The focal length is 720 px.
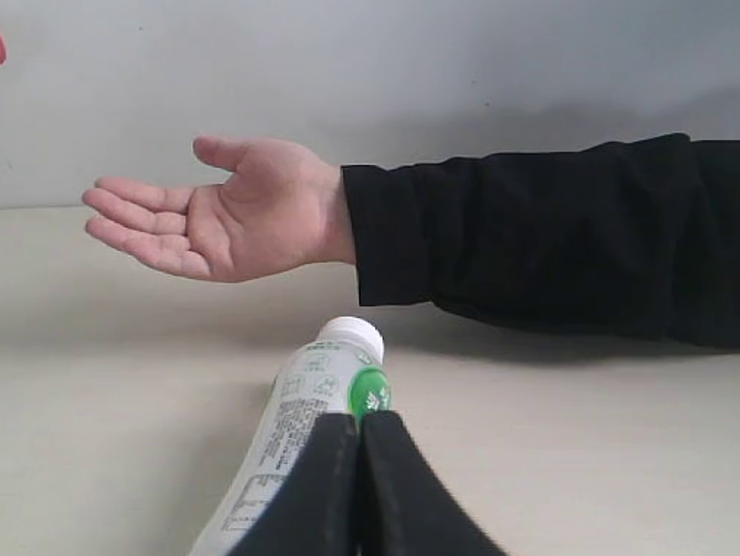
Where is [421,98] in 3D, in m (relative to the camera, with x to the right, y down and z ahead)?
(0.046, -0.162, 0.647)

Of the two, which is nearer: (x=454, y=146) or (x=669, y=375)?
(x=669, y=375)

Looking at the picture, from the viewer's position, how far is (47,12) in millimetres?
606

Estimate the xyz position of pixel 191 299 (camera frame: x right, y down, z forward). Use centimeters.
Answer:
(-13.6, 1.7, 54.6)

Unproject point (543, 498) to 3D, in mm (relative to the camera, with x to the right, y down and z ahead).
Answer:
(86, 110, 365)

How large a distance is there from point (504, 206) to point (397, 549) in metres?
0.333

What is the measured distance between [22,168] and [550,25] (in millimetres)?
505

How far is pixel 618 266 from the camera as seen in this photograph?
1.290 feet

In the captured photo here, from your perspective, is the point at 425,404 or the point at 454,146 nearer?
the point at 425,404

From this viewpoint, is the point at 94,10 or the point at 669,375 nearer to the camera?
the point at 669,375

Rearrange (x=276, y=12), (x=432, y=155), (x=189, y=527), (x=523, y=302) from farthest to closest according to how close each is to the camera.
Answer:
1. (x=432, y=155)
2. (x=276, y=12)
3. (x=523, y=302)
4. (x=189, y=527)

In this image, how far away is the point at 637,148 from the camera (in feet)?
1.387

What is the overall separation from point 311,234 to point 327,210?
0.63 inches

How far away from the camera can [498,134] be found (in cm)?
66.6

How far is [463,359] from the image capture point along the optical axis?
18.36 inches

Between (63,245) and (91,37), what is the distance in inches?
7.22

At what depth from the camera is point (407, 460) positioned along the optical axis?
9.8 cm

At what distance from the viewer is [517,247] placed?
40.0 centimetres

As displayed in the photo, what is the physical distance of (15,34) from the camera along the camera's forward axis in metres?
0.617

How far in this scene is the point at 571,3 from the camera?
0.602 meters

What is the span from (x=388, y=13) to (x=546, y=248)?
30.4 centimetres

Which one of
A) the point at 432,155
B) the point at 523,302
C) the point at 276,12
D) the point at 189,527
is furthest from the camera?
the point at 432,155

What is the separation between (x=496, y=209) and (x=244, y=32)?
0.330 meters
